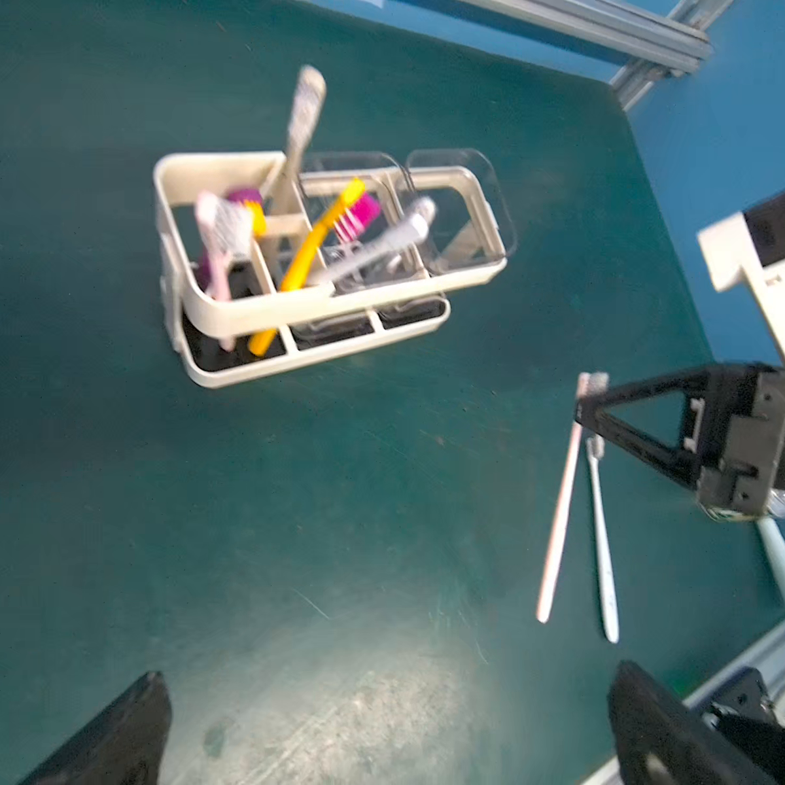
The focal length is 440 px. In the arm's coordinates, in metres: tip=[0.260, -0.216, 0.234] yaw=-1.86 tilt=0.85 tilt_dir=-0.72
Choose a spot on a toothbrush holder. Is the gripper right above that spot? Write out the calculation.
Toothbrush holder: at (237, 313)
Where the gripper would land: (242, 603)
Offset right in the image: about -0.029 m
Offset up in the image: about 0.134 m
Image right, in the arm's axes = (cos(yaw), sin(yaw)) = (cos(-1.86), sin(-1.86)) = (-0.285, -0.958)
Image up, in the arm's axes = (-sin(yaw), cos(yaw)) = (0.958, -0.285)
Move = offset right * image right + offset up * image up = -0.029 * (-0.285, -0.958) + 0.134 * (0.958, -0.285) = (0.137, -0.010) m
Goal = tip + move = (0.260, -0.216) + (0.137, -0.010) = (0.397, -0.226) m
Length of the move = sqrt(0.137^2 + (-0.010)^2) = 0.137 m
Lined up (within 0.02 m)? 0.137 >= 0.02, so no
